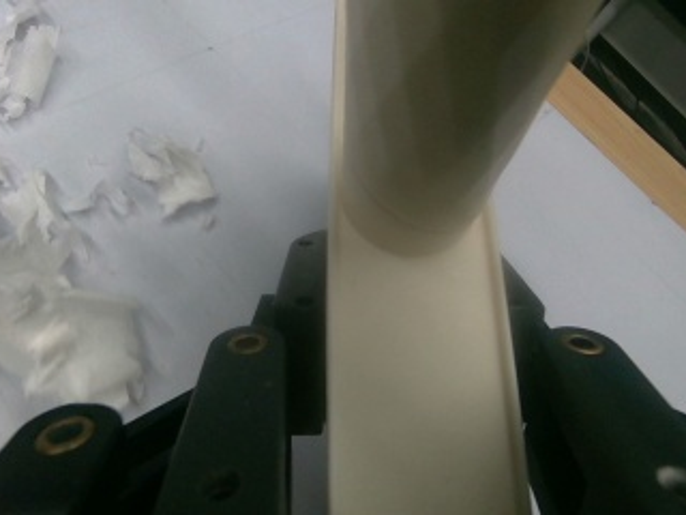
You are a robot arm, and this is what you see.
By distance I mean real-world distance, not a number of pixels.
### Please give distance of the spot at pixel (344, 471) from the spot at pixel (635, 342). A rough figure will do.
0.20 m

### At what distance from the camera does the cream hand brush at (423, 355) appear? A rough figure will do.
0.07 m

### I want the one farther from the camera, the spot at pixel (271, 312) or the spot at pixel (230, 234).
the spot at pixel (230, 234)

### Please tell me the depth of the spot at pixel (659, 243) as seen from the camera. A rough figure will do.
0.25 m

### The spot at pixel (86, 104) or the spot at pixel (635, 342): which one is farther away from the camera?
the spot at pixel (635, 342)

